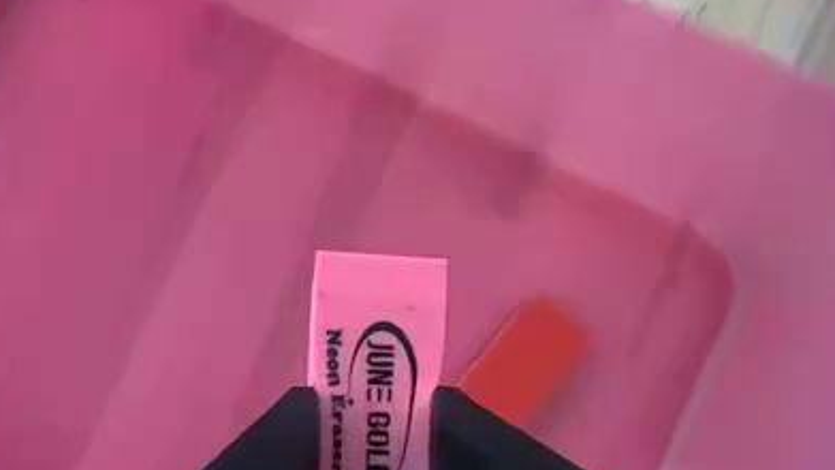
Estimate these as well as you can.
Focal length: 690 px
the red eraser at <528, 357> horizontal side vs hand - Right.
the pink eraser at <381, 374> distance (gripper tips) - 1 cm.
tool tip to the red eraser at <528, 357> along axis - 8 cm.
